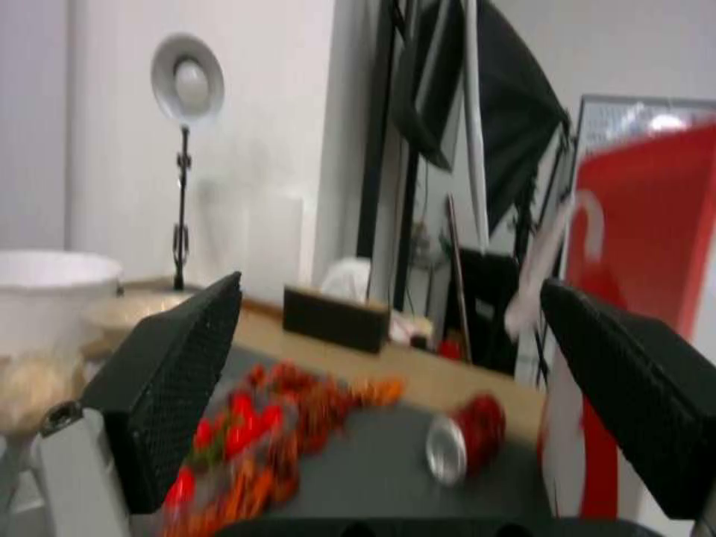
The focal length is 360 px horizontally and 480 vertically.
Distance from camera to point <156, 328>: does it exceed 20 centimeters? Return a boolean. False
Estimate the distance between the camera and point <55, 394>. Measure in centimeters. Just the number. 41.4
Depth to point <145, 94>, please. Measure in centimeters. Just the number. 106.9
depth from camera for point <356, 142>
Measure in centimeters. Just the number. 106.3
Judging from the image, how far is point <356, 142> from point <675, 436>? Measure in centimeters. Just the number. 103.9
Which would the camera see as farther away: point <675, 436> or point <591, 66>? point <591, 66>
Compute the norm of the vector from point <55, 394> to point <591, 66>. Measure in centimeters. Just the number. 286.6
